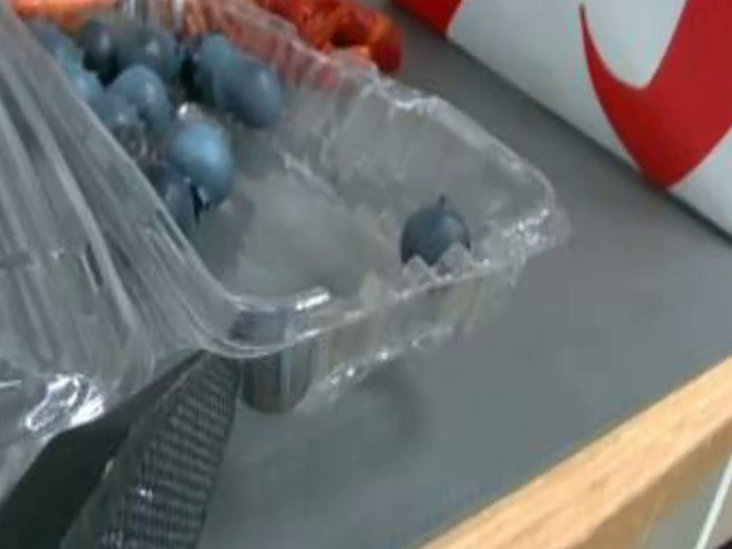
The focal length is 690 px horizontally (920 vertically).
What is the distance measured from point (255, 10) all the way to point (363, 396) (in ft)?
0.530

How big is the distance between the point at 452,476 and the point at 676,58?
26.2 cm

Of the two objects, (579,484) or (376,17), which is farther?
(376,17)

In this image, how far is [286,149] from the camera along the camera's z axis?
27.4cm

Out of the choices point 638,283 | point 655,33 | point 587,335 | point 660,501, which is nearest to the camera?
point 660,501

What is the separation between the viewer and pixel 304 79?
10.89 inches

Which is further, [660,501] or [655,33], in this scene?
[655,33]

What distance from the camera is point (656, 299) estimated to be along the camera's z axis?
11.10 inches

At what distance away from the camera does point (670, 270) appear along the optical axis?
30.4cm

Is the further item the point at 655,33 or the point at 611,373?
the point at 655,33

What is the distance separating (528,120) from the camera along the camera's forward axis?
403mm

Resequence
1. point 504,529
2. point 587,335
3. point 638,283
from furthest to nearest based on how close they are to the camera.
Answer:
point 638,283 > point 587,335 > point 504,529

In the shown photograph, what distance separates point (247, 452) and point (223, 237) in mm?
78

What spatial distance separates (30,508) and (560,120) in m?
0.387

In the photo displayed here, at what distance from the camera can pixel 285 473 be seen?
16.3 cm

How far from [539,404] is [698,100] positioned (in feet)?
0.705

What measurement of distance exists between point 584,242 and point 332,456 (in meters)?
0.175

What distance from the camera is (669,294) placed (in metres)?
0.287

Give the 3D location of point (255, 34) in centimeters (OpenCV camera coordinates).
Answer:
(-4.3, -7.3, 28.6)

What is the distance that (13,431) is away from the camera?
14.8 centimetres

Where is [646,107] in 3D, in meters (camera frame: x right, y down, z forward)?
(0.159, -0.071, 0.367)

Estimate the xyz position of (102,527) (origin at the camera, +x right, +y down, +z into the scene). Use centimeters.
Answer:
(-3.0, 2.2, 8.5)

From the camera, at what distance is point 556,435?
0.653 feet
